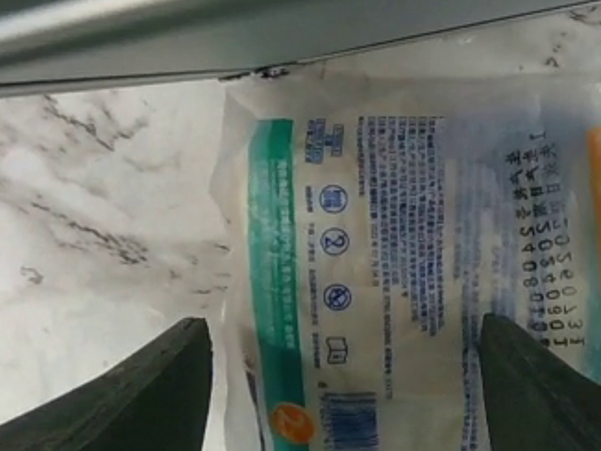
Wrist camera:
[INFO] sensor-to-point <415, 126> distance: 13.6 centimeters
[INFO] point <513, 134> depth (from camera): 13.5 centimeters
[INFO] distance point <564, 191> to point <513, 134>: 1.5 centimeters
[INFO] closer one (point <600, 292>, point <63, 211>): point <600, 292>
